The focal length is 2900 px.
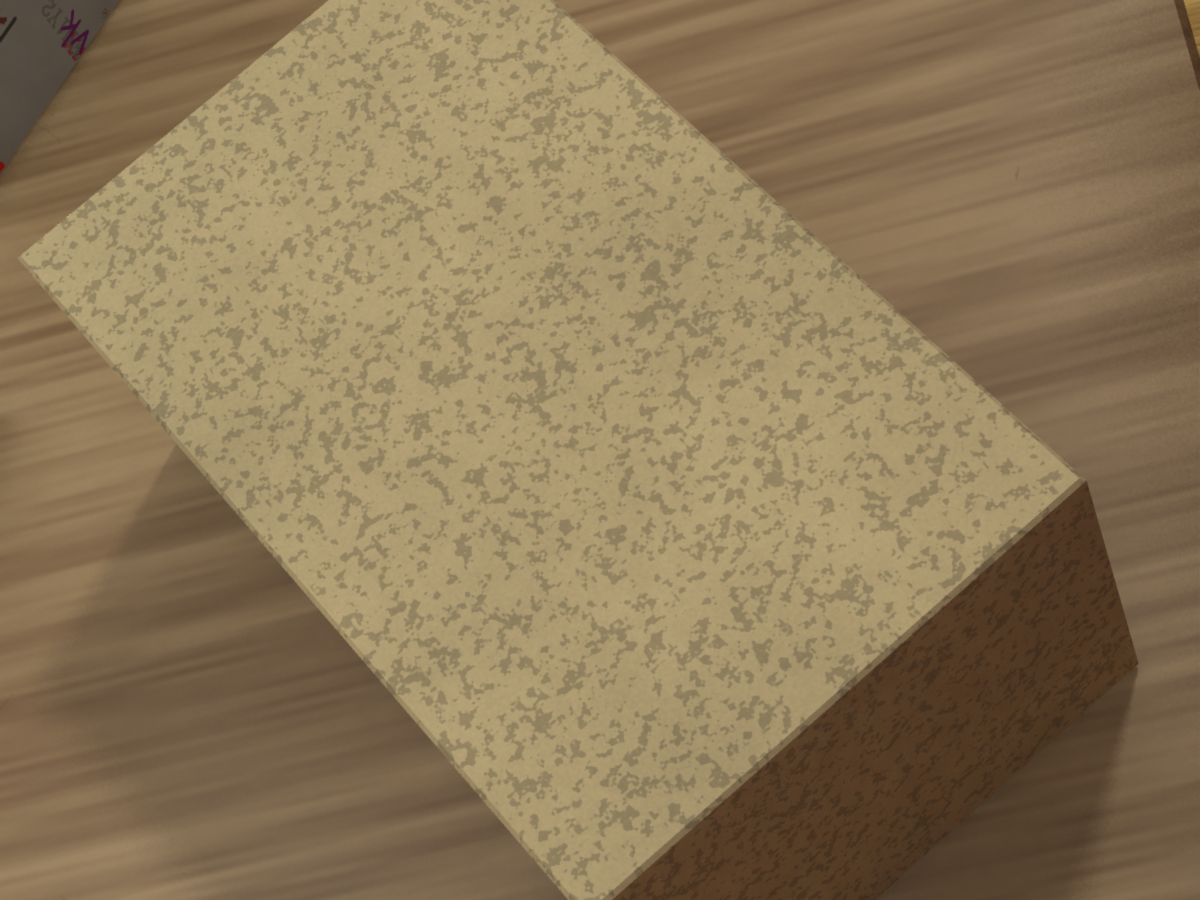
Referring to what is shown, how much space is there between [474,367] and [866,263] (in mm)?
113

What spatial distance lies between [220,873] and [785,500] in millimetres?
154

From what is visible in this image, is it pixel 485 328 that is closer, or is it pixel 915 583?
pixel 915 583

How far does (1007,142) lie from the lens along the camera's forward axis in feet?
1.947

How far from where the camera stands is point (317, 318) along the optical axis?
0.523 metres

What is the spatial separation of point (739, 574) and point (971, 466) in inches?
1.65

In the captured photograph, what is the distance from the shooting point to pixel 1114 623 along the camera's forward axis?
1.686 feet

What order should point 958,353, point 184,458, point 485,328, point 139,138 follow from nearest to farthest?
1. point 485,328
2. point 958,353
3. point 184,458
4. point 139,138

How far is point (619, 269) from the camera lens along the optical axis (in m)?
0.511

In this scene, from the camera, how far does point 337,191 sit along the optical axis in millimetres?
535

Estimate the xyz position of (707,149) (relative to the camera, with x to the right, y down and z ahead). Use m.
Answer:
(0.019, -0.054, 0.517)

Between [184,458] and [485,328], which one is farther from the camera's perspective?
[184,458]

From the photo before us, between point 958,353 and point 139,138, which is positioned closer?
point 958,353

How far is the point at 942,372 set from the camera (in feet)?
1.587

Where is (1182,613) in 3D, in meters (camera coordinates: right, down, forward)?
(0.108, 0.030, 0.536)

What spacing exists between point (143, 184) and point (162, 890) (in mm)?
138

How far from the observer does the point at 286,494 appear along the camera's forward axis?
0.508 metres

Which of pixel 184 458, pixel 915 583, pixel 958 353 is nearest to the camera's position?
pixel 915 583

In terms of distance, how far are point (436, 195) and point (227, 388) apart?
5.2cm

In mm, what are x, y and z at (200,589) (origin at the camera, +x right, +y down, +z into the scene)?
(-82, 29, 597)

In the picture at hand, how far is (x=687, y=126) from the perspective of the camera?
521mm

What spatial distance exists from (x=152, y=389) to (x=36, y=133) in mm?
160

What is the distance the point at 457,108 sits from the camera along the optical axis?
537mm
